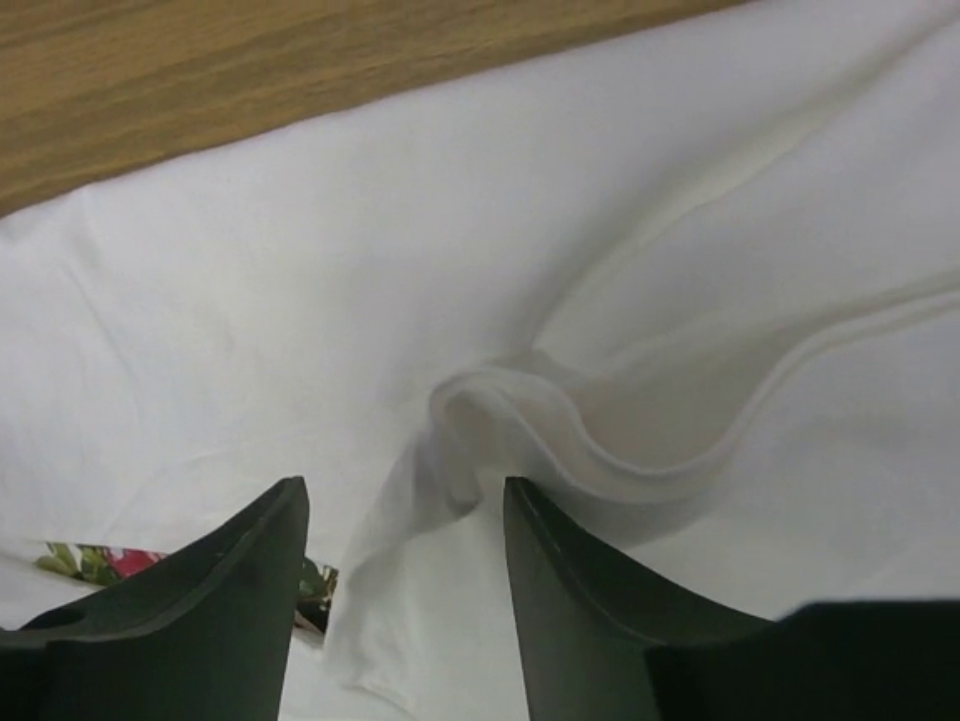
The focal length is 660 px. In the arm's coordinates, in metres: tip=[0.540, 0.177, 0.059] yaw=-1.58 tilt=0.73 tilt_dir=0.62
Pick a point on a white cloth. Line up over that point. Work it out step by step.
White cloth: pixel (638, 271)
Going straight down, the gripper lands at: (451, 455)
Offset right in the picture ≈ 0.042 m
Offset up in the picture ≈ 0.047 m
Picture right, in the arm's axes = (cos(yaw), sin(yaw)) = (cos(-1.58), sin(-1.58)) = (-0.009, -1.000)
Picture up, in the arm's axes = (-sin(yaw), cos(yaw)) = (1.000, -0.009)
Move = offset right × picture right + offset up × picture up = 0.042 × (-0.009, -1.000) + 0.047 × (1.000, -0.009) = (0.047, -0.042) m
Target = tip + move = (0.540, 0.177) + (0.047, -0.042) = (0.587, 0.135) m
Distance to move = √(0.047² + (-0.042)²) = 0.063 m
Lined up before moving (within 0.02 m)? 0.063 ≥ 0.02, so no
